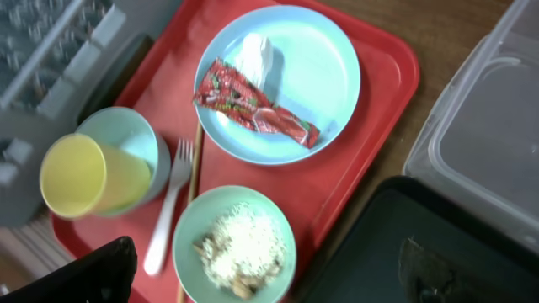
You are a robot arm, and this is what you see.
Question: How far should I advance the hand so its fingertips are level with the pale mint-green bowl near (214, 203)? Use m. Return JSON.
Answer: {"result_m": 0.163}

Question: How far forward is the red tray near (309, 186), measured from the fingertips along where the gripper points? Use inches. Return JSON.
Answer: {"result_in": 7.0}

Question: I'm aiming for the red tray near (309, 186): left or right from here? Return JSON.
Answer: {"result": "right"}

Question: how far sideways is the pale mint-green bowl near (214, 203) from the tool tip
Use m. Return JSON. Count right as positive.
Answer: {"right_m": -0.055}

